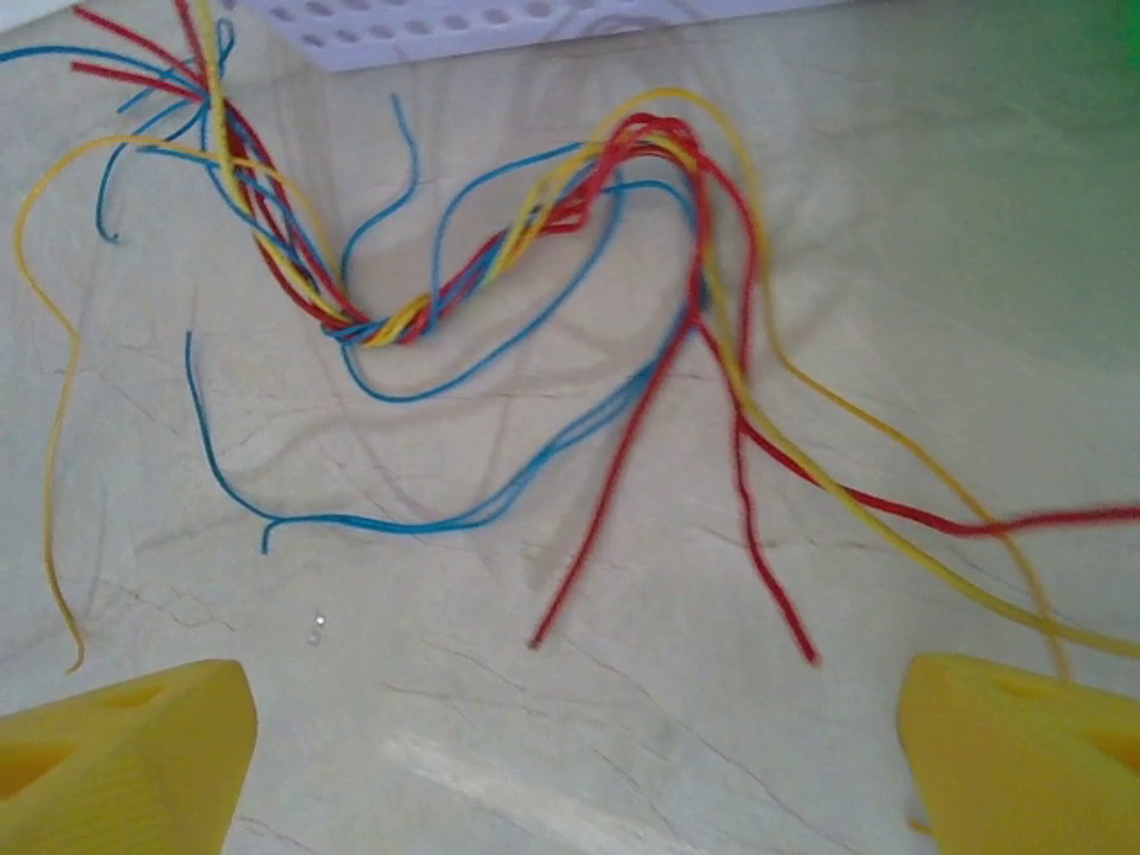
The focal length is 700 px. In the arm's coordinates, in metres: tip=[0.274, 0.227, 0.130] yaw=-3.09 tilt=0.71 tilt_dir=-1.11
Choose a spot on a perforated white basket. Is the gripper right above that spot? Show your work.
Perforated white basket: pixel (346, 34)
Where the gripper would land: (703, 618)
Offset right in the image ≈ -0.111 m
Offset up in the image ≈ 0.200 m
Image right, in the arm's axes = (cos(yaw), sin(yaw)) = (cos(-3.09), sin(-3.09)) = (-0.999, -0.052)
Image up, in the arm's axes = (-sin(yaw), cos(yaw)) = (0.052, -0.999)
Move = offset right × image right + offset up × image up = -0.111 × (-0.999, -0.052) + 0.200 × (0.052, -0.999) = (0.121, -0.194) m
Target = tip + move = (0.274, 0.227) + (0.121, -0.194) = (0.395, 0.033) m
Distance to move = √(0.121² + (-0.194)²) = 0.229 m
Lined up (within 0.02 m)? 0.229 ≥ 0.02, so no
